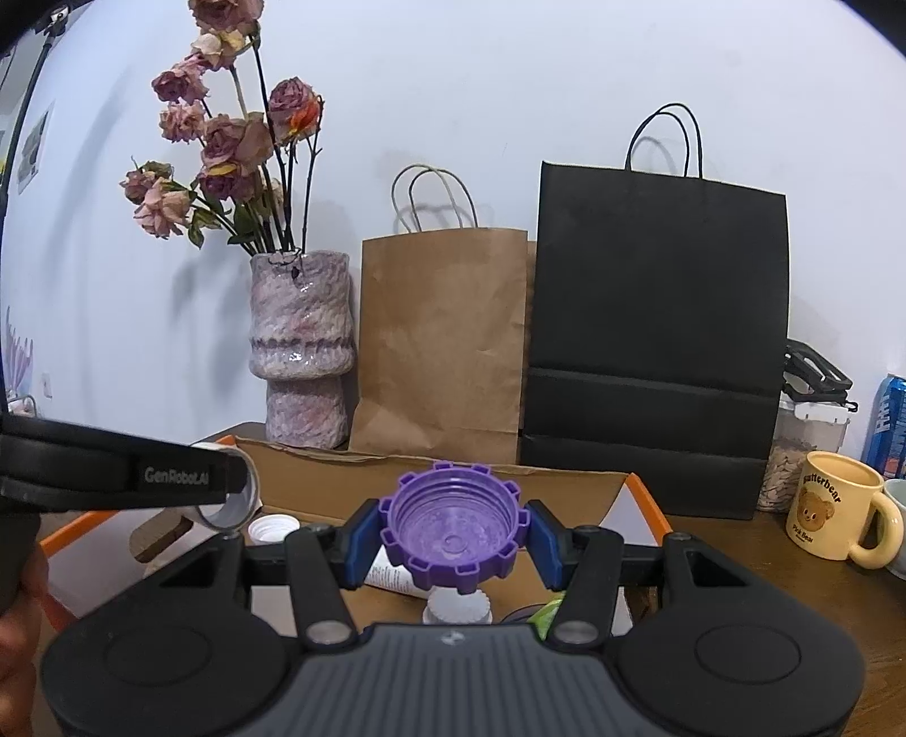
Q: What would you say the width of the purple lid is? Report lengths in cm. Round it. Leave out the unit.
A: 5
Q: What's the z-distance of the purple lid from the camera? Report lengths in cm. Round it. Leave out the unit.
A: 14
